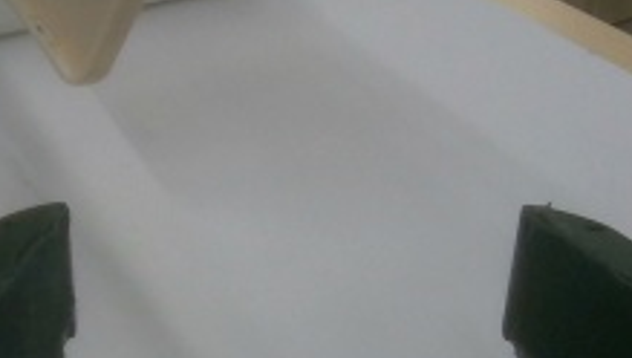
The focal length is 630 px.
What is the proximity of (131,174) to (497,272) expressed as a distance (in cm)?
16.5

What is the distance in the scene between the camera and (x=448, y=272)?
267 mm

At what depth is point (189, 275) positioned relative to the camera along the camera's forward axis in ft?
0.802

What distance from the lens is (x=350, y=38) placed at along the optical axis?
40.7 centimetres

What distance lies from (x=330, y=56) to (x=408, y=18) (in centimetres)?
8.3

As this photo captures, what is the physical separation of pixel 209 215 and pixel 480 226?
12.1cm

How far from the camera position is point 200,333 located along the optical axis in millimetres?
224

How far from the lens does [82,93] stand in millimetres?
324

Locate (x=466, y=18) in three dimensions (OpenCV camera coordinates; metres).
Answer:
(0.101, -0.110, 0.451)

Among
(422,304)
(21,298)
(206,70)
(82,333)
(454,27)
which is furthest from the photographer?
(454,27)

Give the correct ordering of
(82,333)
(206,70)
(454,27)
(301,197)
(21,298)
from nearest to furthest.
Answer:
(21,298)
(82,333)
(301,197)
(206,70)
(454,27)

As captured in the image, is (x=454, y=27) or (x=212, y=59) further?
(x=454, y=27)

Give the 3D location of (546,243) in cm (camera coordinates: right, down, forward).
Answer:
(3.0, 0.9, 8.8)

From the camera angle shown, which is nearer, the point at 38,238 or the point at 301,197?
the point at 38,238

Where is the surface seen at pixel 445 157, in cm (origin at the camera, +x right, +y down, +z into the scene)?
(6.4, -1.1, 32.6)

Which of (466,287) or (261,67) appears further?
(261,67)

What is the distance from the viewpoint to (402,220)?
286 millimetres

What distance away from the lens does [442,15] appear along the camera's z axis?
45.0 centimetres

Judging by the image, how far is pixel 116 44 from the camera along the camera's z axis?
220mm

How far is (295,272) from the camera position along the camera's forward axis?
254 mm

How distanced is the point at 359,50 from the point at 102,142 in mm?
175

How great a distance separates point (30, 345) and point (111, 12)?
16.3 centimetres

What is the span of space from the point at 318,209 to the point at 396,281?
0.161 ft
